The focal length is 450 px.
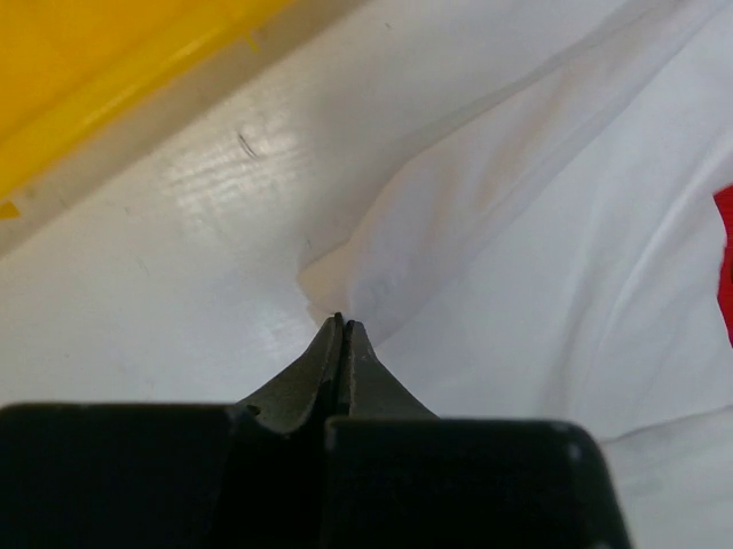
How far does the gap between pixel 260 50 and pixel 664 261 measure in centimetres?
22.5

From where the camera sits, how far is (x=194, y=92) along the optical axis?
19.4 cm

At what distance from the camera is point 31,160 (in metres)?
0.20

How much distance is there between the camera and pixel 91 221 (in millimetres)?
205

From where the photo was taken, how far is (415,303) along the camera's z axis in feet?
0.71

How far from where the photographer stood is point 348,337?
12.5 cm

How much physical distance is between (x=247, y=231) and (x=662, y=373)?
241 mm

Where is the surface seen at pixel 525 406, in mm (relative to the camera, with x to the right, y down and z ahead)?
(91, 73, 252)

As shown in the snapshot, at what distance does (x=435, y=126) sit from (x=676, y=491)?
0.893ft

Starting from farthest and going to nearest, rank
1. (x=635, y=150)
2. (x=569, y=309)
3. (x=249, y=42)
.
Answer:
(x=569, y=309) → (x=635, y=150) → (x=249, y=42)

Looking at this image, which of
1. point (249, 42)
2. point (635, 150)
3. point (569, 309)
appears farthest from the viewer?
point (569, 309)

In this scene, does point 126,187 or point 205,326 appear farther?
point 205,326

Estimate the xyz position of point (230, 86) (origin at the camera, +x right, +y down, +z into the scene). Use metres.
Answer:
(-0.058, -0.083, 0.194)

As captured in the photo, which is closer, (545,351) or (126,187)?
(126,187)

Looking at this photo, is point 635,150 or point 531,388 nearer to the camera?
point 635,150

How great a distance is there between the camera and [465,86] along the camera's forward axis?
0.20 metres

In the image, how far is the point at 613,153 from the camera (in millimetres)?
216

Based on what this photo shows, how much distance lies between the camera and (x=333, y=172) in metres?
0.21

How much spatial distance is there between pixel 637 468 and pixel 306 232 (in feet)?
0.80

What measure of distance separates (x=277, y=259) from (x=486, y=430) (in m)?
0.19

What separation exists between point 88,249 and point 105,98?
0.07 m

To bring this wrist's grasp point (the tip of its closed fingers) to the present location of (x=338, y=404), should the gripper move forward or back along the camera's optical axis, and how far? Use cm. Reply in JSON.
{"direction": "back", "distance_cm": 6.7}

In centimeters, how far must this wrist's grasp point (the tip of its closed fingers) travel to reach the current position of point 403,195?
8.2

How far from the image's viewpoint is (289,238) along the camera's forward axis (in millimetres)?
215

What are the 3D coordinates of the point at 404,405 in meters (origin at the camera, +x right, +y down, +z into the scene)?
(0.007, 0.023, 0.081)

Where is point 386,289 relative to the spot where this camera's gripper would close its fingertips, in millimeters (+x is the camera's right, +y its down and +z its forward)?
(16, -12, 59)

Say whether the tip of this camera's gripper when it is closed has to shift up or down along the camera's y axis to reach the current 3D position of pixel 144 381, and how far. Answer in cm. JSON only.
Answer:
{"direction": "down", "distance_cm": 3.6}
